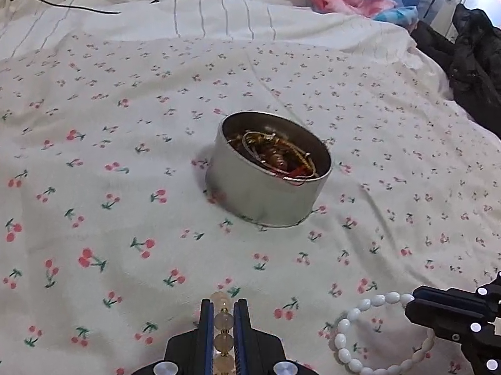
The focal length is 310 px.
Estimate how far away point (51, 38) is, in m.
0.379
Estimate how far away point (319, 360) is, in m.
0.174
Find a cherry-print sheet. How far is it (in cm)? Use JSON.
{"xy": [61, 234], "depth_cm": 18.1}
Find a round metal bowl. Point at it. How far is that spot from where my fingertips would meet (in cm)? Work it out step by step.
Where the fingertips would meet: at (218, 312), depth: about 13.1 cm
Round metal bowl: at (266, 198), depth: about 21.7 cm
Ahead = object depth - fingertip depth = 21.7 - 13.1 = 8.6 cm
Right of the fingertips: about 3.4 cm
Down from the fingertips: about -5.9 cm
Total distance = sqrt(ahead^2 + right^2 + down^2) = sqrt(8.6^2 + 3.4^2 + (-5.9)^2) = 11.0 cm
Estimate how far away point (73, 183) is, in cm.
19.7
